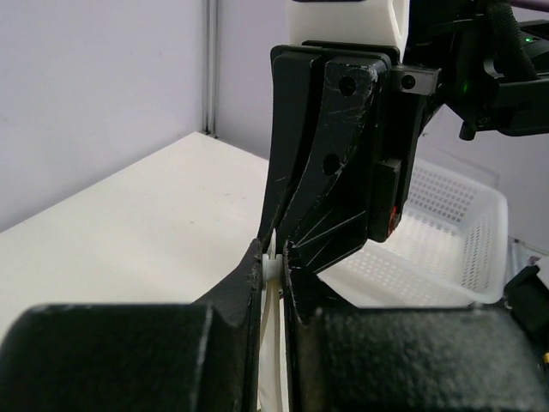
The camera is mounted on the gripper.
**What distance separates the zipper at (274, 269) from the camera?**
14.0 cm

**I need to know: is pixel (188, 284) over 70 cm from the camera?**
no

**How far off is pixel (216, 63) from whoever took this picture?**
85.3 cm

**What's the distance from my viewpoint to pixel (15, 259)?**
51.0 cm

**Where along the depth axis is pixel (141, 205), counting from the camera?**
64.7 cm

